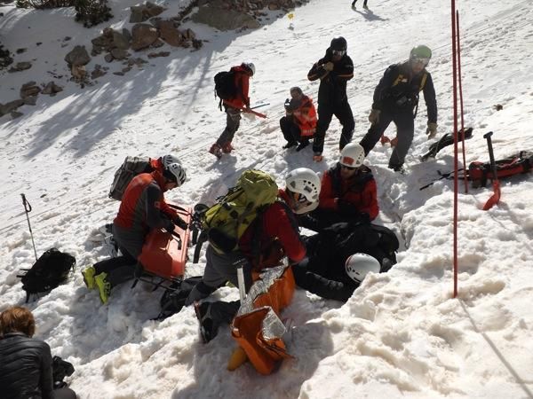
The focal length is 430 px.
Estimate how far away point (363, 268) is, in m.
4.145
